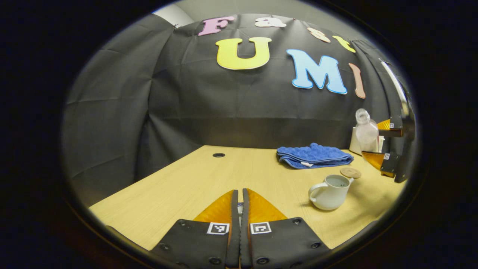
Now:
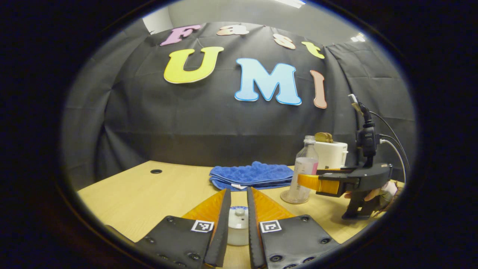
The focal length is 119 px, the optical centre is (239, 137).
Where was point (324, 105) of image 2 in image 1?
[363, 95]
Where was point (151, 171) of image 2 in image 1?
[213, 155]
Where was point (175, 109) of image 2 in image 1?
[236, 94]
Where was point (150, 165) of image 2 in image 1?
[209, 149]
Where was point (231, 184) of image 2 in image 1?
[301, 162]
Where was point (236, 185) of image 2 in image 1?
[305, 163]
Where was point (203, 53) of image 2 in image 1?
[252, 42]
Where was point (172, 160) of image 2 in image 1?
[232, 143]
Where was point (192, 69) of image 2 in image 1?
[247, 57]
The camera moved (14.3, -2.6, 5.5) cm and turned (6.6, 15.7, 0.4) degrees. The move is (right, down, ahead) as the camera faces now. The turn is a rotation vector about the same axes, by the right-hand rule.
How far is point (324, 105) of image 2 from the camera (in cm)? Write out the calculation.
Same point in image 1: (363, 95)
Lens distortion: too large to triangulate
Depth by eye ≈ 61.9 cm
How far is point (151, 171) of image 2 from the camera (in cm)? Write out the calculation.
Same point in image 1: (213, 155)
Lens distortion: too large to triangulate
Depth by eye ≈ 42.4 cm
